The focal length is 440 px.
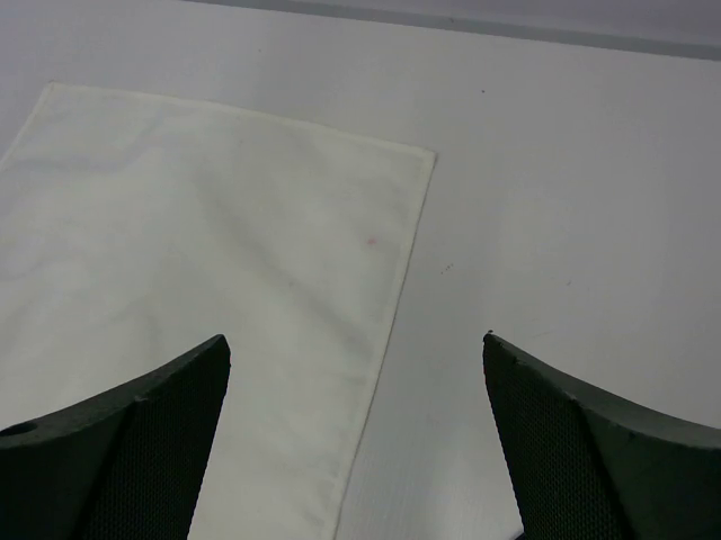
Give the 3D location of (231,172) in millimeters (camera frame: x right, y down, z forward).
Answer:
(-130, -101, 451)

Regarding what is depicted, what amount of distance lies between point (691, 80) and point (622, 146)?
0.338 feet

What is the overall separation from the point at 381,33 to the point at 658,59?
285 mm

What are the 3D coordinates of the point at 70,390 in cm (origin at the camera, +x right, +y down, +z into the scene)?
(-26.4, 11.0, 40.0)

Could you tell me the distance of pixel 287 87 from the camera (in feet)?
1.57

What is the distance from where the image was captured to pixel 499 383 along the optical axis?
129 mm

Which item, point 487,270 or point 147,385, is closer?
point 147,385

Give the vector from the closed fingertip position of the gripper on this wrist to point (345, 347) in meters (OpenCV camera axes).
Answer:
(-0.009, 0.045, 0.235)

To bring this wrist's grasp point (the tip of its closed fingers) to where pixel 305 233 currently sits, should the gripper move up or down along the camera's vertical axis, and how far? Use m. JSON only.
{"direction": "up", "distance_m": 0.057}

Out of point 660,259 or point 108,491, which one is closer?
point 108,491

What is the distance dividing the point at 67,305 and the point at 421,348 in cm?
34.5

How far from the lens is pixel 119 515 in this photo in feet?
0.27

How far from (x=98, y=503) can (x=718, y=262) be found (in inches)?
18.20

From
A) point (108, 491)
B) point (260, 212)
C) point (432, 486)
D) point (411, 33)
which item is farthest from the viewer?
point (411, 33)

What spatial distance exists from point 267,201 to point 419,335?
0.20 meters

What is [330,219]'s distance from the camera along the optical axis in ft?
1.39

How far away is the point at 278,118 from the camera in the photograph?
18.34 inches

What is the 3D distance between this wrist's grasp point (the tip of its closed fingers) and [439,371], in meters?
0.24

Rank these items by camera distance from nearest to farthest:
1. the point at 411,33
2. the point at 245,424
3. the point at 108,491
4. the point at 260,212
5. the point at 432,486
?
the point at 108,491, the point at 432,486, the point at 245,424, the point at 260,212, the point at 411,33

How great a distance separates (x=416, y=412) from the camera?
362 millimetres

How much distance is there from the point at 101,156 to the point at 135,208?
0.272ft

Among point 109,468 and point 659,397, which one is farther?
point 659,397

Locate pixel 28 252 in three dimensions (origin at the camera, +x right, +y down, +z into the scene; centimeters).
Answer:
(-34.1, -1.9, 45.1)

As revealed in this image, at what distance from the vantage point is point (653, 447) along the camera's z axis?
0.06 m

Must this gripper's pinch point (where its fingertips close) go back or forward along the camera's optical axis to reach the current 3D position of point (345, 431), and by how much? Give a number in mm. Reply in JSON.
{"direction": "forward", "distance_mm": 214}

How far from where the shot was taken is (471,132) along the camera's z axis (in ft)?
1.43

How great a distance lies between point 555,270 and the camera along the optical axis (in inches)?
15.14
